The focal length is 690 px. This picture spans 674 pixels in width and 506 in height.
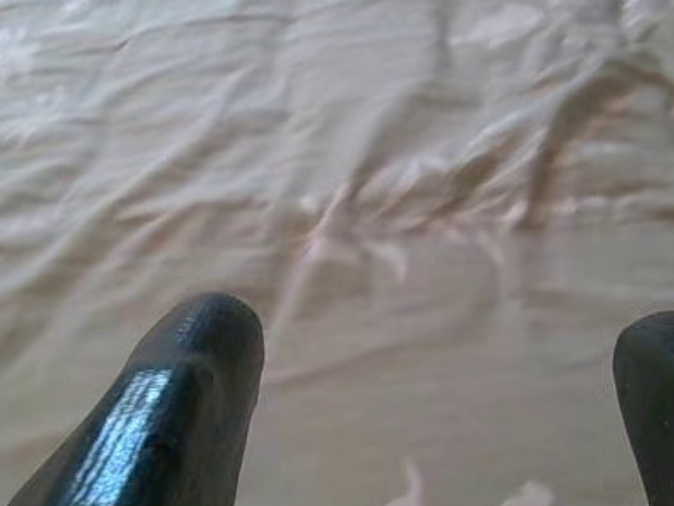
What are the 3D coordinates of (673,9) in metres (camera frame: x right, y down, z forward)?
(0.267, -0.194, 0.525)

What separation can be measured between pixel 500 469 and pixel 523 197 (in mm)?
177

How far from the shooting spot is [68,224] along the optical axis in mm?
462

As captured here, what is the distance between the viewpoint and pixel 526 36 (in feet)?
1.741

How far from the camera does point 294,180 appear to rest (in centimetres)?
45.6

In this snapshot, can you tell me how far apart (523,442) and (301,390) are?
0.386 ft

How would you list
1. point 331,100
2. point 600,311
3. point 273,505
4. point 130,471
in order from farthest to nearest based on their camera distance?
point 331,100 → point 600,311 → point 273,505 → point 130,471

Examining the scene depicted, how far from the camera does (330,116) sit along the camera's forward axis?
497 millimetres

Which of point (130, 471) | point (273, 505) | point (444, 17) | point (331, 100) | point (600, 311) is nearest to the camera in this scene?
point (130, 471)

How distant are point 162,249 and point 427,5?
315 mm

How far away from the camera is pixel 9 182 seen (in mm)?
501

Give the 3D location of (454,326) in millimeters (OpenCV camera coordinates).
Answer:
(64, 41, 362)

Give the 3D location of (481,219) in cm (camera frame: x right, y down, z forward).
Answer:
(8.8, -2.0, 40.7)

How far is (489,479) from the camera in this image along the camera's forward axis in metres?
0.304

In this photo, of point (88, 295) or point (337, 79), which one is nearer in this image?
point (88, 295)

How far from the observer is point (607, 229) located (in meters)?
0.387

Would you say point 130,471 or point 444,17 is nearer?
point 130,471

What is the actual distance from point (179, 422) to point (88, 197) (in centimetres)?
44.1

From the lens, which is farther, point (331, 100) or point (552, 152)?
point (331, 100)

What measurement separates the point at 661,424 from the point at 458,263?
307 mm

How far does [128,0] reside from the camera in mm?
650

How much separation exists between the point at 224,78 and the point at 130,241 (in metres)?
0.173

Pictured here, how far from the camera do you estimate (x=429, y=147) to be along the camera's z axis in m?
0.456
